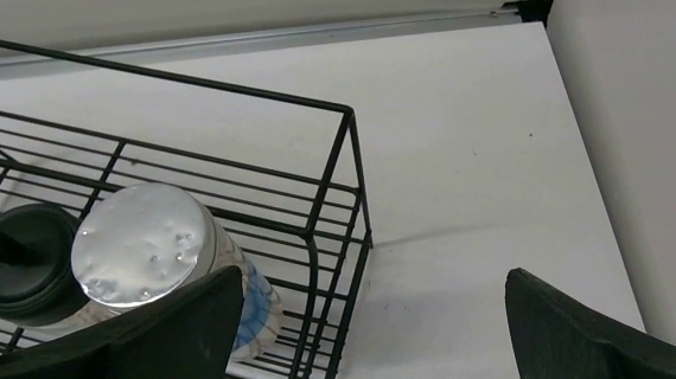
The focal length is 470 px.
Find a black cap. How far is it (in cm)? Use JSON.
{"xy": [40, 291], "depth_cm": 22.6}
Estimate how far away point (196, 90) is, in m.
0.58
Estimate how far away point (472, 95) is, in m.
0.57
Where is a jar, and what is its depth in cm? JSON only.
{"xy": [151, 239], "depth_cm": 19.2}
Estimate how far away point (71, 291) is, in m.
0.23
